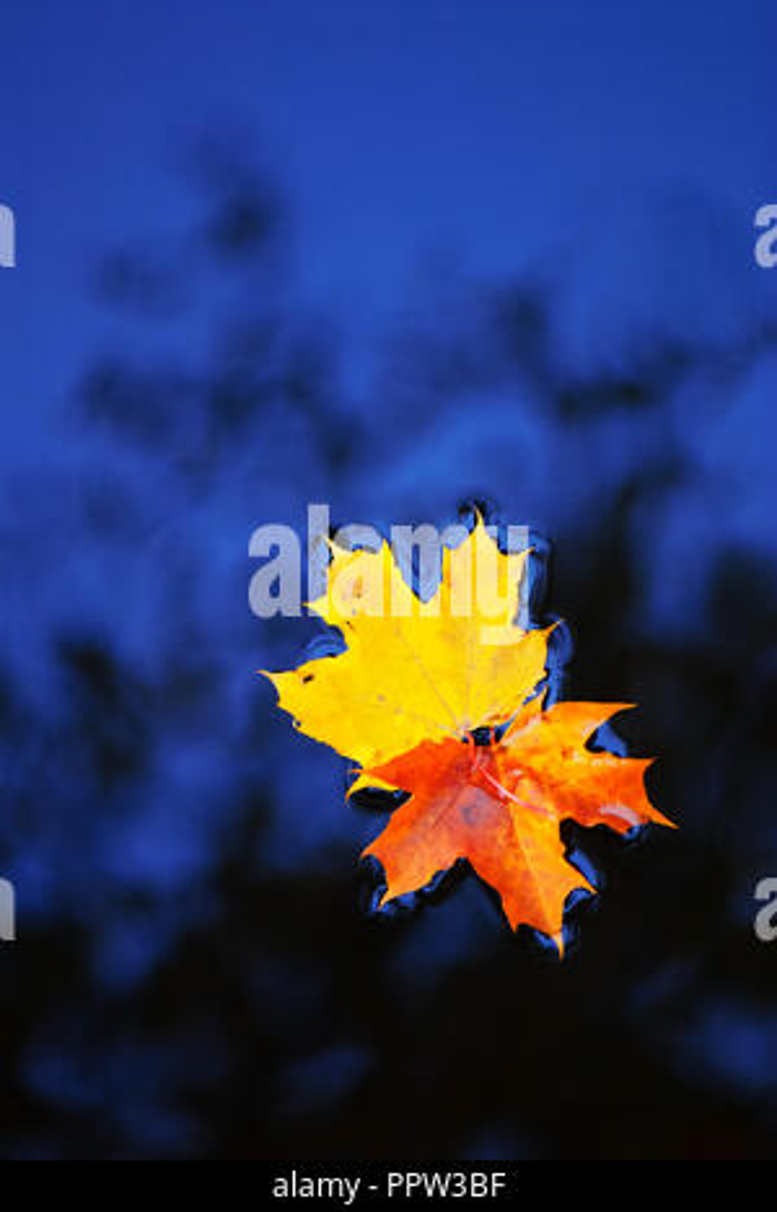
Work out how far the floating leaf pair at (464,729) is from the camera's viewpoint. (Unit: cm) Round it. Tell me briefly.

In this image, the depth of the floating leaf pair at (464,729) is roughly 35 cm.

